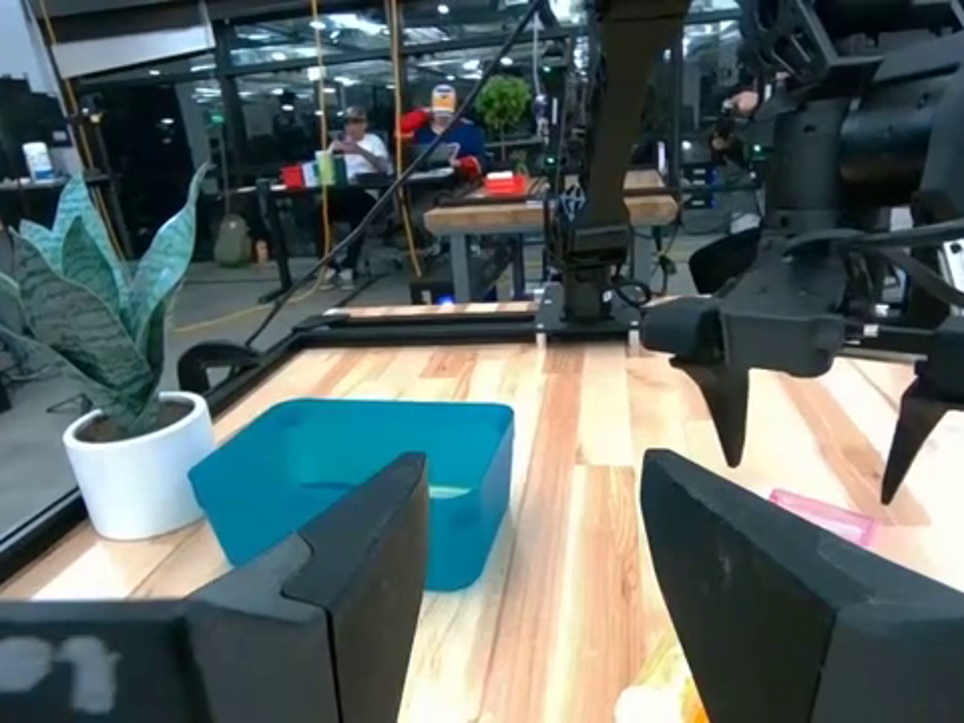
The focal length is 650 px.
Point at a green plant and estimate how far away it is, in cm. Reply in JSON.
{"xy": [503, 103], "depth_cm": 340.9}
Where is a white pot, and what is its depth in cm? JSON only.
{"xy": [131, 470], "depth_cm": 43.6}
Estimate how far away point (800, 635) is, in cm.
6.2
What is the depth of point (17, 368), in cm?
361.5
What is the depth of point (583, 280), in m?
0.76
